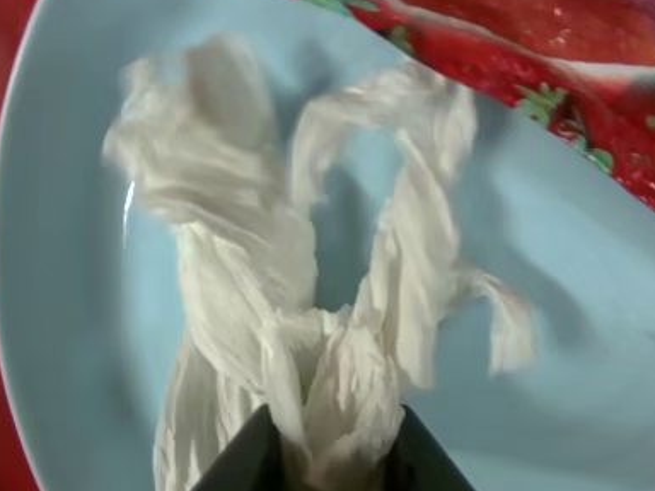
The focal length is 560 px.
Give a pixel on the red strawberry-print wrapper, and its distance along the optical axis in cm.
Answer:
(611, 40), 7.3 cm

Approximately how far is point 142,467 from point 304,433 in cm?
5.0

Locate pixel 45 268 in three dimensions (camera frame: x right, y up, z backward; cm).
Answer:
(-5.0, -0.4, -9.9)

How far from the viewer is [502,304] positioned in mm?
93

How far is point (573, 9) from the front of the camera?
74 millimetres

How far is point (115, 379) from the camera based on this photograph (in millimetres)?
111

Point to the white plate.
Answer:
(611, 399)

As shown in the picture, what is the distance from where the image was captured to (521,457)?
0.10 meters

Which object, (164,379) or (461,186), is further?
(164,379)

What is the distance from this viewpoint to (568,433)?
0.10 meters

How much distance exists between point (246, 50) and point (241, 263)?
0.04 metres

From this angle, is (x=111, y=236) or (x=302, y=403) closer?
(x=302, y=403)

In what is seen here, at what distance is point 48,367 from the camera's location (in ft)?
0.34

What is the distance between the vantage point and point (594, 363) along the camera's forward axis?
9.3 centimetres

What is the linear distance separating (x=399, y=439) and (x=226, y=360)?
0.03 metres

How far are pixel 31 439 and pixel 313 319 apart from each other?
5.8 centimetres

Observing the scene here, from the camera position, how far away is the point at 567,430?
0.315 feet

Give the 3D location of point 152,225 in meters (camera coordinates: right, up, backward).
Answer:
(-0.032, 0.004, -0.103)
